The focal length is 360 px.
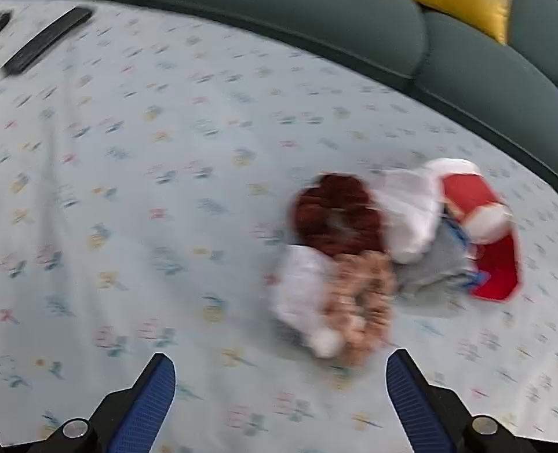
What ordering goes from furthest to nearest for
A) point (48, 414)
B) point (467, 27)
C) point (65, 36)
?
point (467, 27), point (65, 36), point (48, 414)

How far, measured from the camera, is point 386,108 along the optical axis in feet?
1.319

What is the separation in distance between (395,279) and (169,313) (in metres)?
0.172

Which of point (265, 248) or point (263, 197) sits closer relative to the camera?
point (265, 248)

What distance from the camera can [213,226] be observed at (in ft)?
0.853

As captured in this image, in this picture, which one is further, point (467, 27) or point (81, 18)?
point (467, 27)

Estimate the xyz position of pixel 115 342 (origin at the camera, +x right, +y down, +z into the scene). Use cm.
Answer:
(-10.3, 7.1, 19.9)

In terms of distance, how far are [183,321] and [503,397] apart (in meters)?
0.275

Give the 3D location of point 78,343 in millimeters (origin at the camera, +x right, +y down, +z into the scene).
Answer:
(-128, 71, 192)

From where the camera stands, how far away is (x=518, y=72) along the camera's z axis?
773 millimetres

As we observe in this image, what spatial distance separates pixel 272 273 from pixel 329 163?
128 millimetres

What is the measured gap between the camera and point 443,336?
26.0 cm

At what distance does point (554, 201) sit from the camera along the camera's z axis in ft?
1.398

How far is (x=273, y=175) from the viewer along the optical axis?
0.299m

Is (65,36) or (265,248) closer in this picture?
(265,248)

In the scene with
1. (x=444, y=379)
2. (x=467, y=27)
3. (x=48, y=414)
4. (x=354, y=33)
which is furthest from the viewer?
(x=467, y=27)

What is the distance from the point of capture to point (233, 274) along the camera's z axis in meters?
0.244

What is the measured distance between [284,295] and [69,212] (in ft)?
0.560

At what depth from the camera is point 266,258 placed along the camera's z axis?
0.844 ft

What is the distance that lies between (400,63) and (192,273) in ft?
2.326

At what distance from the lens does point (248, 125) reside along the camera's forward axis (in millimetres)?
325

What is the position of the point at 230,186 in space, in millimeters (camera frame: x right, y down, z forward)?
(-39, -32, 283)

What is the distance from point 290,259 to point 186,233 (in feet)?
0.252
